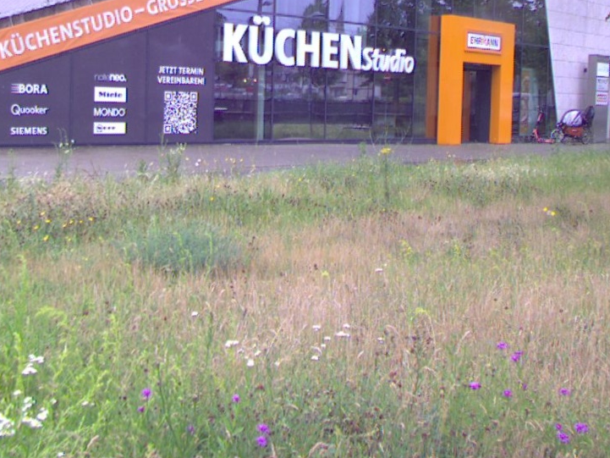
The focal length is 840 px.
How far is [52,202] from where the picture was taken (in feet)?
25.9

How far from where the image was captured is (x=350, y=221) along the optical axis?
849 centimetres

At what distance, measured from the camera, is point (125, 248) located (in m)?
6.25

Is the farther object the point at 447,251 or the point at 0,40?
the point at 0,40

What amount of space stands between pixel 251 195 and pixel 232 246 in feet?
8.70

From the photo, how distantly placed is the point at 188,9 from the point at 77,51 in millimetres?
3161

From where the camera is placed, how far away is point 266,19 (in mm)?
21453

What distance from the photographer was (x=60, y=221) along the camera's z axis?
728cm

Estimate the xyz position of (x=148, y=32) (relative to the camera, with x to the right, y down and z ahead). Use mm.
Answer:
(-3693, -4432, 19208)

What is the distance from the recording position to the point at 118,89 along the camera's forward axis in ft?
61.7

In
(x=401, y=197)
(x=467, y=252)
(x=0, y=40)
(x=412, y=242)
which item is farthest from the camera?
(x=0, y=40)

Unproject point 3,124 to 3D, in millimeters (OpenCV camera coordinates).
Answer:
(-6346, -2082, 17045)

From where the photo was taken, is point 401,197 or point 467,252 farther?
point 401,197

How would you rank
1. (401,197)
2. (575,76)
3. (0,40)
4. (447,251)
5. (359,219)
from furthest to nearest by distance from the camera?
(575,76) → (0,40) → (401,197) → (359,219) → (447,251)

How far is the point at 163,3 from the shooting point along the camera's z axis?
1935 cm

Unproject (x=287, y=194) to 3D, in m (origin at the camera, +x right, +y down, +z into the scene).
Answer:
(-0.22, -0.38, 9.65)

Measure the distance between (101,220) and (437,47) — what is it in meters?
21.4

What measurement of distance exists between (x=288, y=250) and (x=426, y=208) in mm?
3259

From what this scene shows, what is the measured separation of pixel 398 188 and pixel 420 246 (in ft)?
13.2

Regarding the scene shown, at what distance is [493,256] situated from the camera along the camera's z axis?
6.98 m

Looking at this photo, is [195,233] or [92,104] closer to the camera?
[195,233]

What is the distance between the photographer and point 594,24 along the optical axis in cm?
3464

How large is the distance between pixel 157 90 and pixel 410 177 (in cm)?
926
